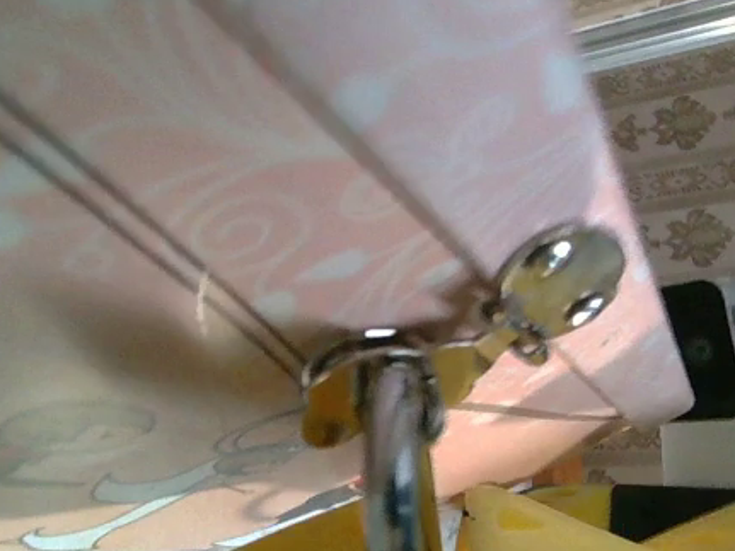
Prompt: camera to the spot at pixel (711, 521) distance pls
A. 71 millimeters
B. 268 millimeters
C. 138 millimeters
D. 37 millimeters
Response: C

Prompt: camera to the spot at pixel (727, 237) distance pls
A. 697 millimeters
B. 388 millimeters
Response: A

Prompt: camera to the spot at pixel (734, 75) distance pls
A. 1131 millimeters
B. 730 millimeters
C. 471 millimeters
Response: B

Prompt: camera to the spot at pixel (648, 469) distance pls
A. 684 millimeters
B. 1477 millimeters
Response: A

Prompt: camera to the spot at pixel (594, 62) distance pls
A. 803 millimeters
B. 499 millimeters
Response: A

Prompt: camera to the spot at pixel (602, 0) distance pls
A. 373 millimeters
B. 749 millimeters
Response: B

